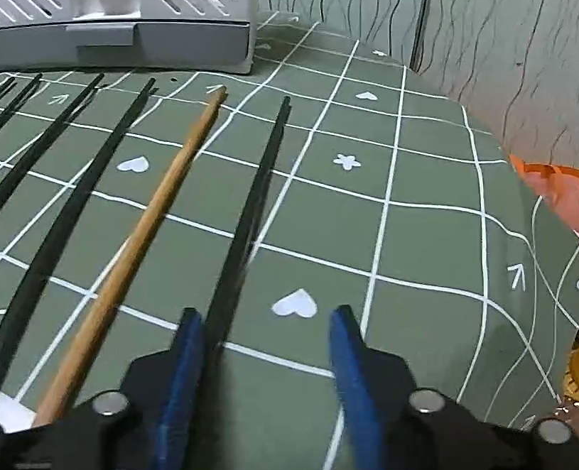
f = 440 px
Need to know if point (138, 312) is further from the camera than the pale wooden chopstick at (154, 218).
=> no
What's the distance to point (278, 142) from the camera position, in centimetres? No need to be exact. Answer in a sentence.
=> Seen from the camera, point (278, 142) lies at a depth of 23 centimetres.
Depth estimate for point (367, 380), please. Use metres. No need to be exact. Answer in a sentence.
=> Point (367, 380) appears at a camera distance of 0.09 metres.
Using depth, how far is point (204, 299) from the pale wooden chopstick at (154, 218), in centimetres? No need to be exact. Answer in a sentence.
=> The segment joining point (204, 299) and the pale wooden chopstick at (154, 218) has a length of 5 centimetres.
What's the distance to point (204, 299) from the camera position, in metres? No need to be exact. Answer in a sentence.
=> The distance from the camera to point (204, 299) is 0.15 metres.
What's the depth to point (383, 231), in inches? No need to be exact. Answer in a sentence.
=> Point (383, 231) appears at a camera distance of 8 inches.
